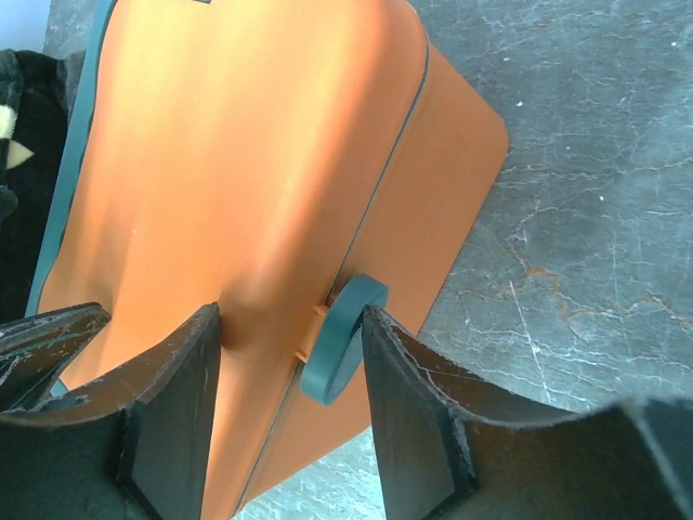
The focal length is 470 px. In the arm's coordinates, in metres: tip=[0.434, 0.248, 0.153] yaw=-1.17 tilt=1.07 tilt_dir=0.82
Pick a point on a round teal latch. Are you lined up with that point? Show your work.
Round teal latch: at (336, 356)
Going straight down, the gripper lands at: (292, 314)
Offset right in the image ≈ 0.011 m
Offset up in the image ≈ -0.013 m
Image right, in the arm's axes = (cos(yaw), sin(yaw)) = (cos(-1.17), sin(-1.17)) = (0.390, -0.921)
Image up, in the arm's axes = (-sin(yaw), cos(yaw)) = (0.921, 0.390)
Move = offset right × image right + offset up × image up = 0.011 × (0.390, -0.921) + (-0.013) × (0.921, 0.390) = (-0.008, -0.015) m
New position = tip + move = (0.434, 0.248) + (-0.008, -0.015) = (0.426, 0.233) m
Length of the move = √((-0.008)² + (-0.015)²) = 0.017 m
Lined up (within 0.02 m)? 0.017 < 0.02, so yes
